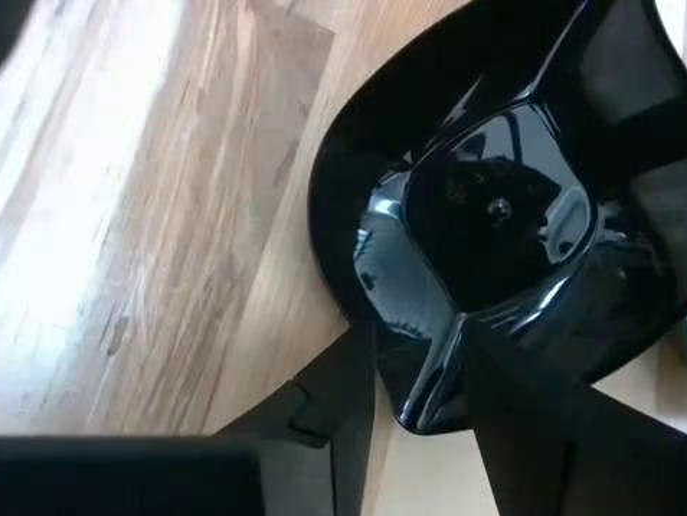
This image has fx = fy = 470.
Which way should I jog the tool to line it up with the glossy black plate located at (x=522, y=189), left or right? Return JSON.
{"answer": "right"}
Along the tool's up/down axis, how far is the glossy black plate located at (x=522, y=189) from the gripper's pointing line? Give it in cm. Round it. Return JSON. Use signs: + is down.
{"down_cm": -3}
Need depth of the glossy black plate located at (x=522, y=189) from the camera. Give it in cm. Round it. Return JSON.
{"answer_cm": 11}
